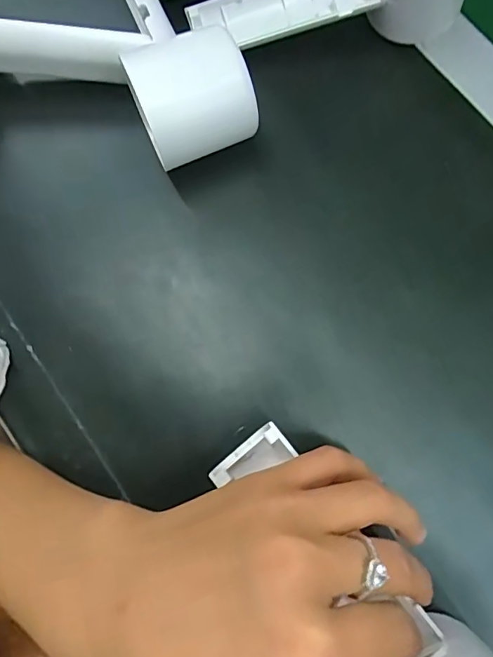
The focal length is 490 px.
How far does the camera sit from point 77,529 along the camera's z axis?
192 mm

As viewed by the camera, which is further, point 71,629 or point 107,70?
point 107,70

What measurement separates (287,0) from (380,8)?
52 millimetres

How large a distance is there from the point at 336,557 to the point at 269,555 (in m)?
0.024

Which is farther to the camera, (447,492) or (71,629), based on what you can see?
(447,492)

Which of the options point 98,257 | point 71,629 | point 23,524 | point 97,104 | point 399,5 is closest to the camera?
point 71,629

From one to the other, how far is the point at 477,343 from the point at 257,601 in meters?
0.172

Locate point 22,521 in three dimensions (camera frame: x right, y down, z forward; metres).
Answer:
(-0.084, 0.072, 0.198)

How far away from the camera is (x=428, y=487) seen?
0.799ft

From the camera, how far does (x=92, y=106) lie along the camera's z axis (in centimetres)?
27.1

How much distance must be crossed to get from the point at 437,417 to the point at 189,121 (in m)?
0.194

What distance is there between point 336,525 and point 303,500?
0.015 m

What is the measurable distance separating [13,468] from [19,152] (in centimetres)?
17.1

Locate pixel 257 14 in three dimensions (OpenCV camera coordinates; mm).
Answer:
(6, -176, 260)

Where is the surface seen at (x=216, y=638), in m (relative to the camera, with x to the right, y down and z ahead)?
(-0.008, 0.091, 0.155)

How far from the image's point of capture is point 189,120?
233mm

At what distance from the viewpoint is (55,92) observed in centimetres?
27.2

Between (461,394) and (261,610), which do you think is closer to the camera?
(261,610)

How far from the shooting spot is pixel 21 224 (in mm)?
292

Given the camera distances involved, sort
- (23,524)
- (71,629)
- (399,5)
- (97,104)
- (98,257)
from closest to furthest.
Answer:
1. (71,629)
2. (23,524)
3. (399,5)
4. (97,104)
5. (98,257)

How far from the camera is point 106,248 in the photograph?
304 millimetres

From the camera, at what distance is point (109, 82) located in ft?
0.855

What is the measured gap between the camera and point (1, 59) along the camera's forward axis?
0.241 meters
